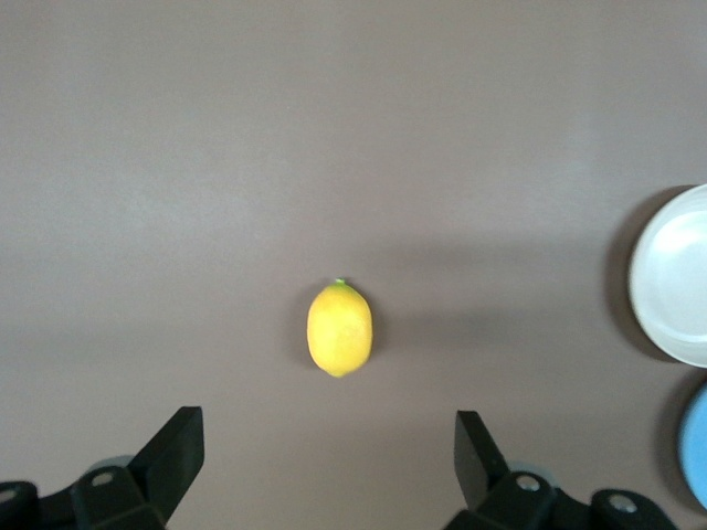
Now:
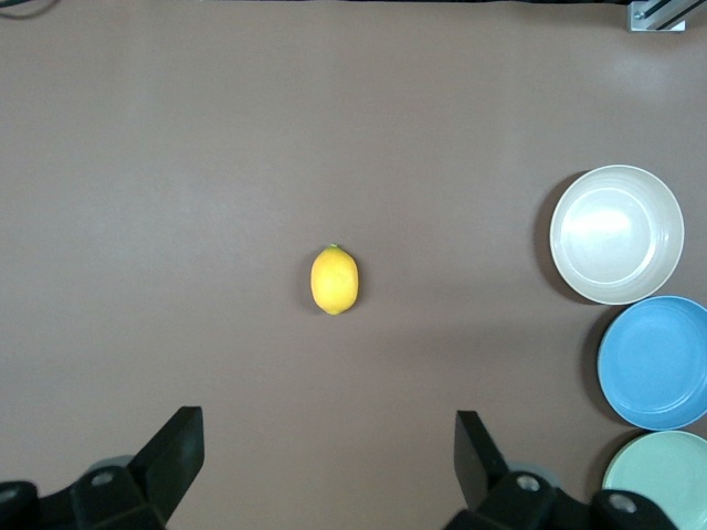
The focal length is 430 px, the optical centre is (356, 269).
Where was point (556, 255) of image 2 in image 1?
[634, 298]
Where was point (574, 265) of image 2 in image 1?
[659, 312]
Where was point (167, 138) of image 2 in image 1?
[113, 124]
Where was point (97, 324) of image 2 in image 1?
[18, 374]
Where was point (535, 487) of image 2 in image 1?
on the gripper
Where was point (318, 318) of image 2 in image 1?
[316, 375]
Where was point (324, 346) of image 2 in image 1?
[322, 409]
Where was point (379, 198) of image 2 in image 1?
[403, 215]
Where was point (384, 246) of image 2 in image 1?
[408, 281]
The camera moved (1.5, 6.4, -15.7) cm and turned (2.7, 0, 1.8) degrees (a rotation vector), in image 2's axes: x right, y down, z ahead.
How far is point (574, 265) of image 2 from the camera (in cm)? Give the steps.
In image 1: (659, 312)
Lens distortion: small
Without the rotation = (659, 312) rotated by (-2.7, 0, -1.8) degrees = (662, 323)
Parallax in x = 662 − 574 = 88 px
Pixels from centre = 662 − 356 = 306 px
Depth = (focal length × move right − pixels from centre × move ahead) ÷ parallax = (430 × 1.5 − 306 × (-15.7)) ÷ 88 = (645 − (-4804.2)) ÷ 88 = 5449.2 ÷ 88 = 61.9 cm
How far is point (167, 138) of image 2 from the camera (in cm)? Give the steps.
In image 1: (113, 124)
Lens distortion: small
Without the rotation = (113, 124) rotated by (-2.7, 0, -1.8) degrees = (112, 154)
Parallax in x = 112 − 167 = -55 px
Pixels from centre = 112 − 356 = -244 px
Depth = (focal length × move right − pixels from centre × move ahead) ÷ parallax = (430 × 1.5 − (-244) × (-15.7)) ÷ (-55) = (645 − 3830.8) ÷ (-55) = -3185.8 ÷ (-55) = 57.9 cm
